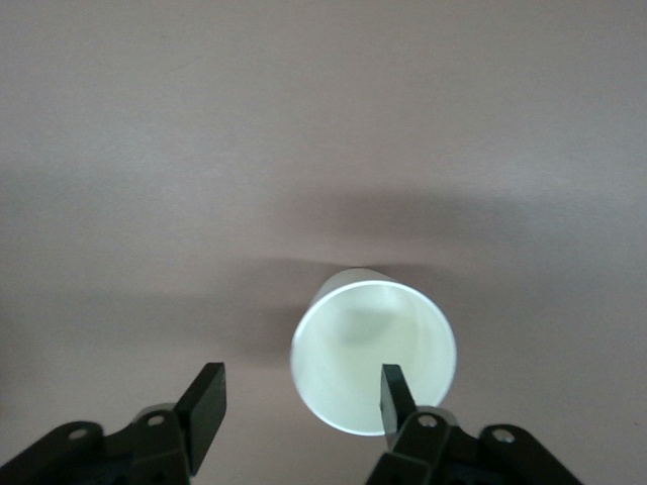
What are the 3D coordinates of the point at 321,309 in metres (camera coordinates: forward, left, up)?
(0.262, 0.003, -0.042)

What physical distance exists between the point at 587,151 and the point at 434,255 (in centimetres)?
12.1

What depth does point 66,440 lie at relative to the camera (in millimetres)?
101

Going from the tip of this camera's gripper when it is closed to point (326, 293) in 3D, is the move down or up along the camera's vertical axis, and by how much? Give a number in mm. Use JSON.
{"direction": "up", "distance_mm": 39}

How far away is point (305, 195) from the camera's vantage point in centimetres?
25.2

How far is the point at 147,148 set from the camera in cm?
24.4

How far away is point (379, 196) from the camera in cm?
25.4

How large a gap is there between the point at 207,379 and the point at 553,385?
25.3cm

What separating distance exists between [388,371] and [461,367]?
5.85 inches

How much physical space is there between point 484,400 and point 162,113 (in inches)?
11.44

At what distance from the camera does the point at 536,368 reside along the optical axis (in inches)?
10.87

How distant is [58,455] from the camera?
0.315 feet

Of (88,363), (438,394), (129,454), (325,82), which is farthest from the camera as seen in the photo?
(88,363)

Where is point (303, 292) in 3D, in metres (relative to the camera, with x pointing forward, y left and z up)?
(0.261, 0.015, -0.030)

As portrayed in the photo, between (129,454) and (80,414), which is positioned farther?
(80,414)

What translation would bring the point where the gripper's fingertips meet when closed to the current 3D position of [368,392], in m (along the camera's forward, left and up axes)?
(0.054, -0.034, -0.019)

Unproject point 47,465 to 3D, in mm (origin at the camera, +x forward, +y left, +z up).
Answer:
(92, 66, -52)

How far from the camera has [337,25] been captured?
23.8 centimetres

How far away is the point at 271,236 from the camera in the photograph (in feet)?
0.84

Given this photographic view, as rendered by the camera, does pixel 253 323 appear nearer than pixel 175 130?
No

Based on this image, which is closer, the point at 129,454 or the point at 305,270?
the point at 129,454

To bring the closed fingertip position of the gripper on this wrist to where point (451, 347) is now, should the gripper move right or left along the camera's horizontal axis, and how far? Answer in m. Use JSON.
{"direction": "right", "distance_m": 0.071}

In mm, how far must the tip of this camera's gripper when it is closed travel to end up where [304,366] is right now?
39

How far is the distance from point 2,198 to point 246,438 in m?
0.22

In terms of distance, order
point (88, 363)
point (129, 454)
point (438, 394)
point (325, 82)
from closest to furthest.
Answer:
point (129, 454) < point (438, 394) < point (325, 82) < point (88, 363)

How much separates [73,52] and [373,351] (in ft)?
0.86

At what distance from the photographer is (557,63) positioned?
0.808ft
